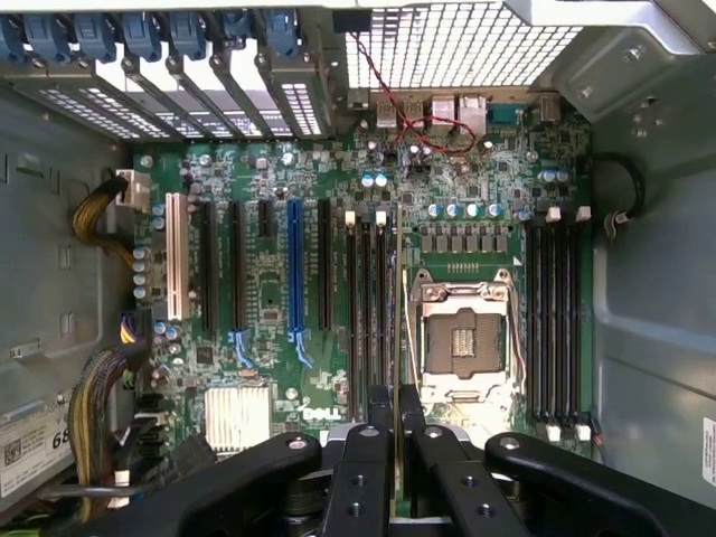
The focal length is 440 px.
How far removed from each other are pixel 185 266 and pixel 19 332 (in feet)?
0.34

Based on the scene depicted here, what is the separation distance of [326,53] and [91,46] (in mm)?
106

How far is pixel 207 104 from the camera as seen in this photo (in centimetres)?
24.1

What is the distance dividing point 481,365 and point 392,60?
0.20 m

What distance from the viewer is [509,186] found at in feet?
1.00

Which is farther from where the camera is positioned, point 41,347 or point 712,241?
point 41,347

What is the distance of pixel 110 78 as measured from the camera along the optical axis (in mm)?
205

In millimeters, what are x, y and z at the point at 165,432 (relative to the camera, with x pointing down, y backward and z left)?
(113, -311, 137)

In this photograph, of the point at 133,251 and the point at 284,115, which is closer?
the point at 284,115

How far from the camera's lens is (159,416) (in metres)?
0.31

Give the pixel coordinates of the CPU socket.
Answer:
(465, 341)

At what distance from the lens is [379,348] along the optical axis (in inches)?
12.01

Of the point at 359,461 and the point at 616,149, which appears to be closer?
the point at 359,461

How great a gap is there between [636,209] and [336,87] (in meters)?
0.19

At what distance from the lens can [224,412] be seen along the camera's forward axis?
30.3 cm

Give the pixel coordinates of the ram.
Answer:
[399,303]

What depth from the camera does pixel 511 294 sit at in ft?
0.99

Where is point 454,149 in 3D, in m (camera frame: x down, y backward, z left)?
(-0.086, -0.306, -0.068)

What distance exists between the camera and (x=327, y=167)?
308 millimetres
